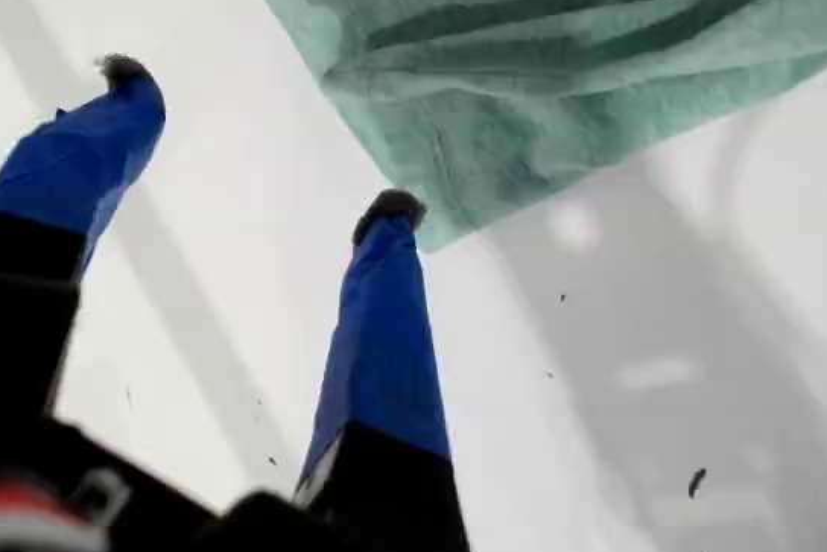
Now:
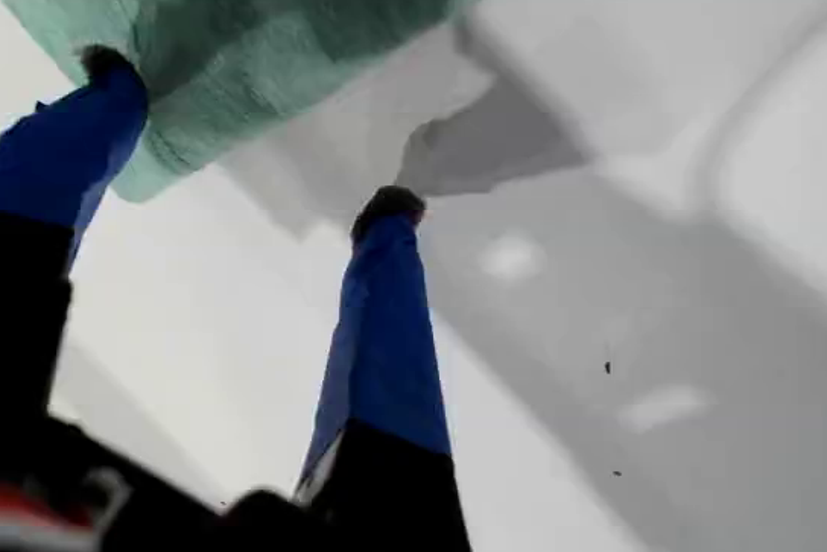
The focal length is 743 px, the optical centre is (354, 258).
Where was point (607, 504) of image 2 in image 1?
[577, 413]
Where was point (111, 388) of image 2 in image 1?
[200, 270]
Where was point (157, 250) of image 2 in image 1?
[292, 165]
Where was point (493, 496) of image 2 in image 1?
[493, 398]
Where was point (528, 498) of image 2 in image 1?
[520, 401]
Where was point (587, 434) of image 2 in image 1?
[578, 357]
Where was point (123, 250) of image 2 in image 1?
[263, 159]
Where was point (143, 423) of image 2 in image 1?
[217, 304]
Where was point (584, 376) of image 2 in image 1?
[589, 314]
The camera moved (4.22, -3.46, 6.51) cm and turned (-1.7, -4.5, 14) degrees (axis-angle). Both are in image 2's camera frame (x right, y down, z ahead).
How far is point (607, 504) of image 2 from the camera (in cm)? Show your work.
Same point in image 1: (577, 413)
Lens distortion: small
Corrected for the turn = (577, 413) rotated by (1.7, 4.5, -14) degrees = (670, 327)
Disparity in y = 327 - 504 = -177 px
Pixels from centre = 327 - 258 = 69 px
Depth = (focal length * move down - pixels from centre * move ahead) / disparity = (743 * (-3.46) - 69 * 6.51) / (-177) = (-2570.78 - 449.19) / (-177) = -3019.97 / (-177) = 17.1 cm
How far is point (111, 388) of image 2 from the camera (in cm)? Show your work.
Same point in image 1: (200, 270)
Lens distortion: small
Corrected for the turn = (200, 270) rotated by (1.7, 4.5, -14) degrees = (264, 278)
Disparity in x = 264 - 111 = 153 px
Pixels from centre = 264 - 354 = -90 px
Depth = (focal length * move right - pixels from centre * move ahead) / disparity = (743 * 4.22 - (-90) * 6.51) / 153 = (3135.46 - (-585.9)) / 153 = 3721.36 / 153 = 24.3 cm
